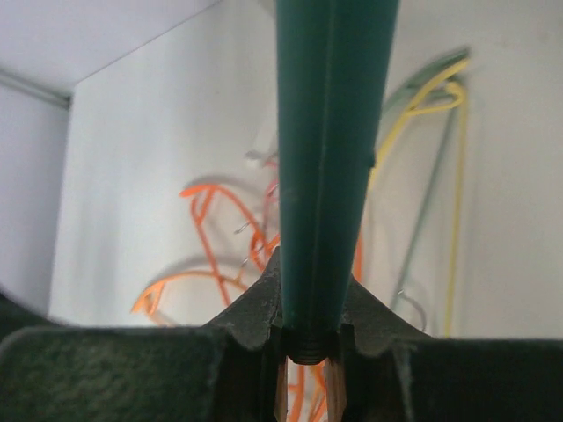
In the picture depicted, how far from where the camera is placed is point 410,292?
383 millimetres

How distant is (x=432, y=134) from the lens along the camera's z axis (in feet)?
1.307

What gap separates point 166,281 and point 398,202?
37.6 cm

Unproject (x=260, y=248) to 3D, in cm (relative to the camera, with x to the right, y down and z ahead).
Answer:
(-2.6, 4.9, 50.1)

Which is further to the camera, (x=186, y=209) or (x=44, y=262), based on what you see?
(x=44, y=262)

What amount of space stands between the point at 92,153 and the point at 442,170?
683 millimetres

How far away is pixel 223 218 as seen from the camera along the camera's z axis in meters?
0.552

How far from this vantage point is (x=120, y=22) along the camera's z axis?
2.313 feet

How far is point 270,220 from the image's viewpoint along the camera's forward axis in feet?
1.651

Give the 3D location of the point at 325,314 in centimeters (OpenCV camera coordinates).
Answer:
(0.9, 2.1, 7.7)

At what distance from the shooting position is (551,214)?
32.2cm

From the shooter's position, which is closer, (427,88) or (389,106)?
(427,88)

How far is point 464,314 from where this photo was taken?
0.349 m

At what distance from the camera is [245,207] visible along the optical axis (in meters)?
0.532

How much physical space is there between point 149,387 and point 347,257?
44 millimetres

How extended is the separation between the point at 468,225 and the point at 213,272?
34.0 centimetres

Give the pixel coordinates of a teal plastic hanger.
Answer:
[334,132]
